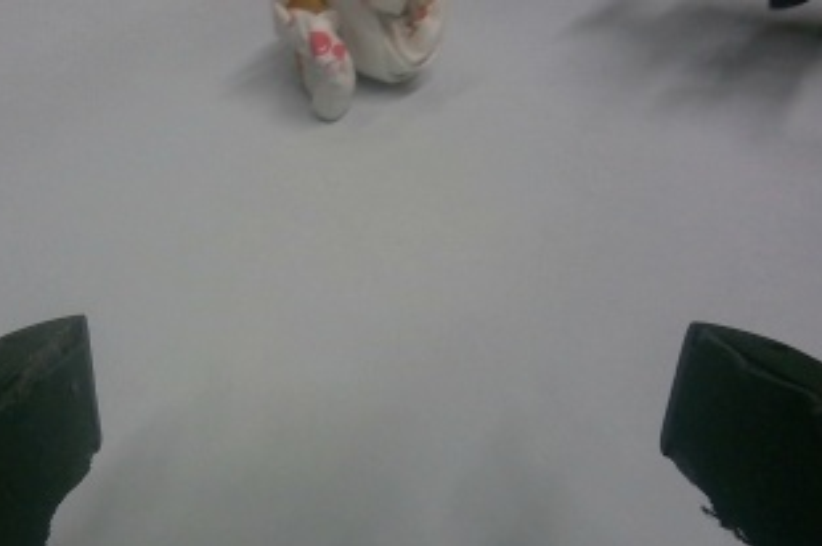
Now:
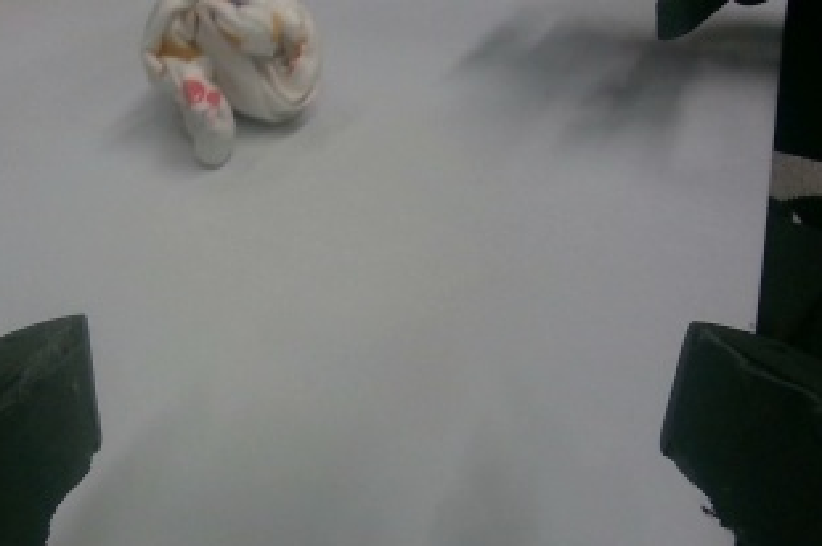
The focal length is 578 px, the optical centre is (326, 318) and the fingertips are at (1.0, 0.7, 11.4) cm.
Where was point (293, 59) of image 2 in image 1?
[417, 20]
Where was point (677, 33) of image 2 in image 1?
[791, 3]
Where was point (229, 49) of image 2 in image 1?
[358, 4]
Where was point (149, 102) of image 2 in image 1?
[273, 53]
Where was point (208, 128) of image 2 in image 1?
[330, 80]
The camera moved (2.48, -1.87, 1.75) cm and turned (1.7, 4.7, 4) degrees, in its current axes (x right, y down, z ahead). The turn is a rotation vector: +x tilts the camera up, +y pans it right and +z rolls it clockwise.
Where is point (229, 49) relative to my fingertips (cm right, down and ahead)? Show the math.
Same point in image 1: (358, 4)
Lens distortion: small
With the camera's turn undone = (358, 4) rotated by (-1.7, -4.7, -4) degrees = (289, 26)
Shift in x = 289 - 229 = 60 px
Pixels from centre = 289 - 326 = -37 px
Depth = (focal length · move right - pixels from centre · move ahead) / shift = (578 · 2.48 - (-37) · 1.75) / 60 = (1433.44 - (-64.75)) / 60 = 1498.19 / 60 = 25.0 cm
Right of the camera ≈ -4.2 cm
Down from the camera ≈ -11.8 cm
From the fingertips = (right, down, depth) - fingertips = (-4.2, -11.8, 25.0) - (1.0, 0.7, 11.4) = (-5.2, -12.5, 13.6) cm
If I closed now, would that point be between the fingertips? no
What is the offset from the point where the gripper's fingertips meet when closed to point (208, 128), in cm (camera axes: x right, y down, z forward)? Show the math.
Same point in image 1: (330, 80)
Lens distortion: small
With the camera's turn undone = (330, 80) rotated by (-1.7, -4.7, -4) degrees = (267, 101)
Shift in x = 267 - 208 = 59 px
Pixels from centre = 267 - 326 = -59 px
Depth = (focal length · move right - pixels from centre · move ahead) / shift = (578 · 2.48 - (-59) · 1.75) / 59 = (1433.44 - (-103.25)) / 59 = 1536.69 / 59 = 26.0 cm
Right of the camera = (x - centre x) · depth / focal length = (208 - 326) · 26.0 / 578 = -5.3 cm
Down from the camera = (y - centre y) · depth / focal length = (128 - 318) · 26.0 / 578 = -8.5 cm
From the fingertips = (right, down, depth) - fingertips = (-5.3, -8.5, 26.0) - (1.0, 0.7, 11.4) = (-6.3, -9.2, 14.6) cm
If I closed now, would that point be between the fingertips? no
